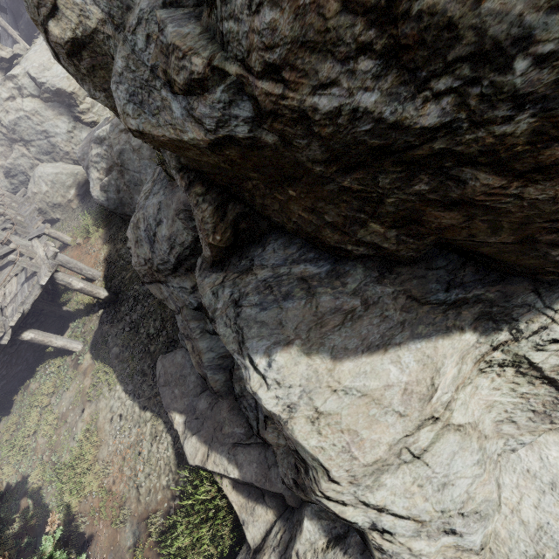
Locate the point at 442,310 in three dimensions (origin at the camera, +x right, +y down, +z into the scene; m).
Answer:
(1.68, 0.32, 2.89)

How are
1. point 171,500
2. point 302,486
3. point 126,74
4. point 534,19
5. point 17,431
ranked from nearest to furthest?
point 534,19 < point 126,74 < point 302,486 < point 171,500 < point 17,431

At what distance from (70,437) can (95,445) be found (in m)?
1.51

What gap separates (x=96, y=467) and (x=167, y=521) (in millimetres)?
3366

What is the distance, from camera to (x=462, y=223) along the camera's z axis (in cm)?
198

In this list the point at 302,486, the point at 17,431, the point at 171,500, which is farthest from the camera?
the point at 17,431

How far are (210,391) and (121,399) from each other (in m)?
4.21

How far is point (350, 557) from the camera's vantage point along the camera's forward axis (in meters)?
3.37

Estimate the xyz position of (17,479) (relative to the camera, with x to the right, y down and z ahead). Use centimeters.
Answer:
(-855, 653, 911)

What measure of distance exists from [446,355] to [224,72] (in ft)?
10.1

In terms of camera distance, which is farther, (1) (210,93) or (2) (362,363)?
(2) (362,363)

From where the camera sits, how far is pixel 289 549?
390cm

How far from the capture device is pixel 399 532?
2816mm

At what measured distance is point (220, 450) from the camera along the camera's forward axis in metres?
5.13

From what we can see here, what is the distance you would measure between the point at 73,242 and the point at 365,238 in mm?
16972

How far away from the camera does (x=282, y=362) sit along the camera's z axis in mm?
3064

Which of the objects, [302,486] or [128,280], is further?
[128,280]

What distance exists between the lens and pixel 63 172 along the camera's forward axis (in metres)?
16.1

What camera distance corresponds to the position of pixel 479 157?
1.49 metres

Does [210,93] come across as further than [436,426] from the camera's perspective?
No

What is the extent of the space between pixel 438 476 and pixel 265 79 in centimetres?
372

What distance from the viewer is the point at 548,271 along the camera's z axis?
2.51m

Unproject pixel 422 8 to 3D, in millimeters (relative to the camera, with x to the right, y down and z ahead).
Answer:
(596, -1131, 1166)
